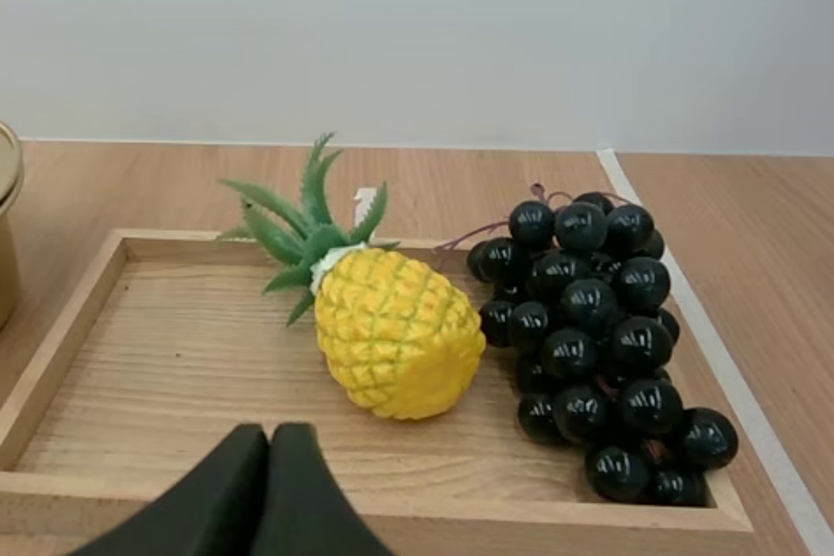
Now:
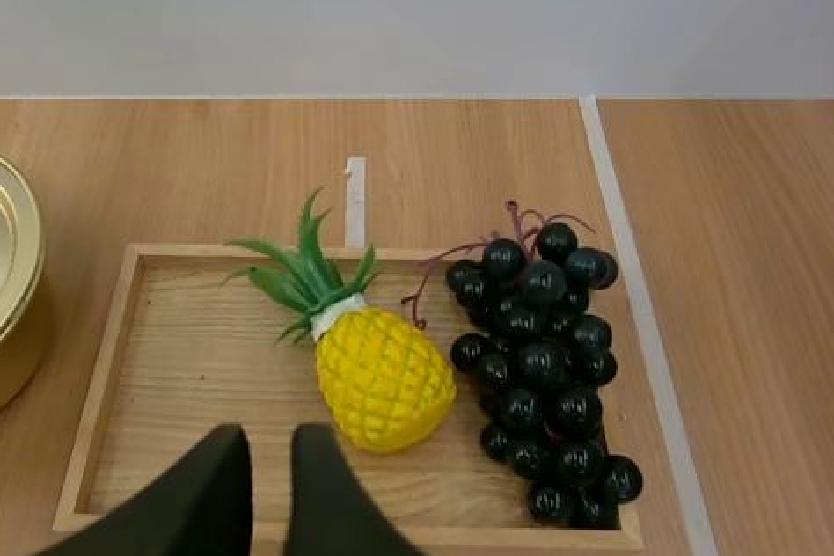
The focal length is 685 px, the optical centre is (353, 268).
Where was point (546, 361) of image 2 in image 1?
[594, 298]
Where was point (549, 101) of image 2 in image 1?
[566, 153]
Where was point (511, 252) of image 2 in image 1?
[541, 212]
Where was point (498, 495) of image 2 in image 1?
[545, 482]
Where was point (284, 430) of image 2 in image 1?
[269, 408]
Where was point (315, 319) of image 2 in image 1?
[316, 265]
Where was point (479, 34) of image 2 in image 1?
[493, 74]
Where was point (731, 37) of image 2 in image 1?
[744, 83]
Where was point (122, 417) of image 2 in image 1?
[73, 391]
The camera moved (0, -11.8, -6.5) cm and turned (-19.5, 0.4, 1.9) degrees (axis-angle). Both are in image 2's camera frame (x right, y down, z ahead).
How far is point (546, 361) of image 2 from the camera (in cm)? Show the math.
Match in image 1: (594, 298)
Lens distortion: small
Without the rotation = (594, 298) rotated by (19.5, -0.4, -1.9) degrees = (597, 50)
Disparity in y = 50 - 361 = -311 px
Pixels from centre = 50 - 268 = -218 px
Depth = (focal length * move down - pixels from centre * move ahead) / disparity = (685 * (-11.8) - (-218) * (-6.5)) / (-311) = (-8083 - 1417) / (-311) = -9500 / (-311) = 30.5 cm
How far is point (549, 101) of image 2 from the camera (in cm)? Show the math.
Match in image 1: (566, 153)
Lens distortion: small
Without the rotation = (566, 153) rotated by (19.5, -0.4, -1.9) degrees = (579, -120)
Disparity in y = -120 - 101 = -221 px
Pixels from centre = -120 - 268 = -388 px
Depth = (focal length * move down - pixels from centre * move ahead) / disparity = (685 * (-11.8) - (-388) * (-6.5)) / (-221) = (-8083 - 2522) / (-221) = -10605 / (-221) = 48.0 cm
